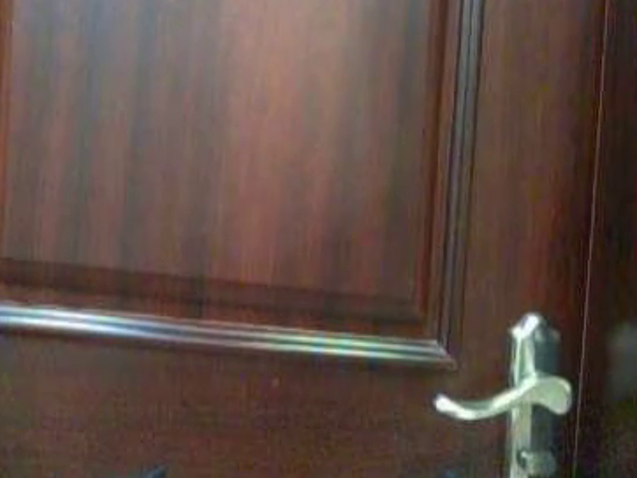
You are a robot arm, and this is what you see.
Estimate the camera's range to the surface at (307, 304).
Approximately 0.502 m.
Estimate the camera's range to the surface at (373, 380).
Approximately 0.506 m.
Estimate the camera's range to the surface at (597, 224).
Approximately 0.525 m.
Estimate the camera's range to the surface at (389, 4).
Approximately 0.523 m.
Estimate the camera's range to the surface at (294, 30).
Approximately 0.511 m.
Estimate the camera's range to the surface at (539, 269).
Approximately 0.532 m.
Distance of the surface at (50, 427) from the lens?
0.463 m or so.
